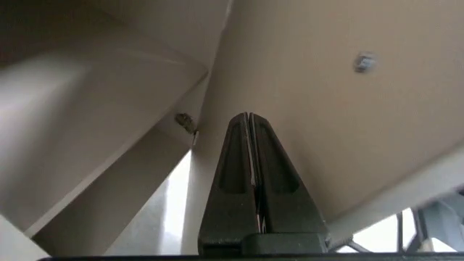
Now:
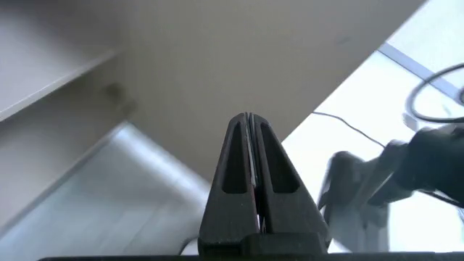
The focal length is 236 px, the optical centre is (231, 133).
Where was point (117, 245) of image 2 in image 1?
out of view
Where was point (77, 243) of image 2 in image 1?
out of view
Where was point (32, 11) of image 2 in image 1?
[125, 45]
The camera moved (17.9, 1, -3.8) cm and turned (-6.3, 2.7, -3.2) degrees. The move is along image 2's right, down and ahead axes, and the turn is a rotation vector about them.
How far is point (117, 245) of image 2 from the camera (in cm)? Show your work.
In image 1: out of view, so can't triangulate
Depth by eye ≈ 66.3 cm
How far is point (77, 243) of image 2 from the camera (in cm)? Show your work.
In image 1: out of view, so can't triangulate
Depth by eye ≈ 63.1 cm
